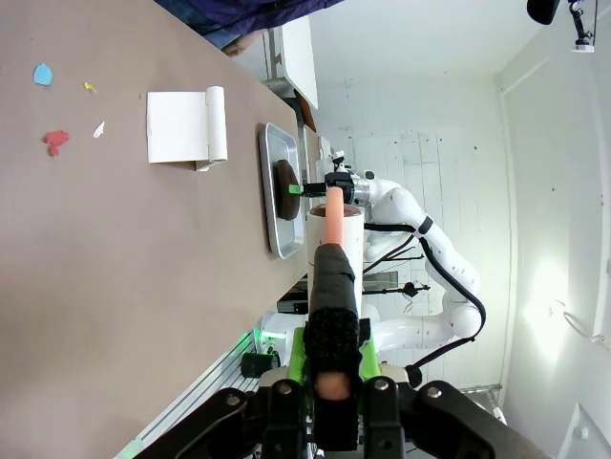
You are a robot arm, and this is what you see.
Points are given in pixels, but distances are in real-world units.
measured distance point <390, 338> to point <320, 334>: 95 centimetres
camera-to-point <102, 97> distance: 34 centimetres
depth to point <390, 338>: 99 centimetres
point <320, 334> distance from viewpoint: 12 centimetres
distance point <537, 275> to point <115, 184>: 346 centimetres
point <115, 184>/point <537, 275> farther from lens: Point <537, 275>
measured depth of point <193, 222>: 54 centimetres
